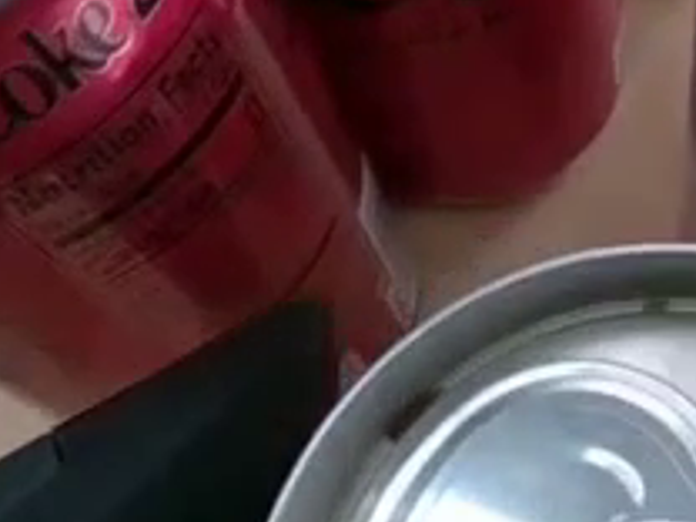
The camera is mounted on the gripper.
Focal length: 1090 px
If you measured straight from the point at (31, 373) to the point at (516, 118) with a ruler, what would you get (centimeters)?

8.7 centimeters or so.

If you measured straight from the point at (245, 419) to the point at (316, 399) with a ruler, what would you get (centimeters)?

1.5 centimeters or so.

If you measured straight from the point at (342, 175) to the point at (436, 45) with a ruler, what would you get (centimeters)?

2.5 centimeters or so.

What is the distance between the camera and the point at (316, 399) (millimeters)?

About 103 millimeters from the camera.

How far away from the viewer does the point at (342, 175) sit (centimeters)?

Depth: 16.2 centimeters.

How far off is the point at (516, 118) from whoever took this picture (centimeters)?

Estimated at 19.0 centimeters.

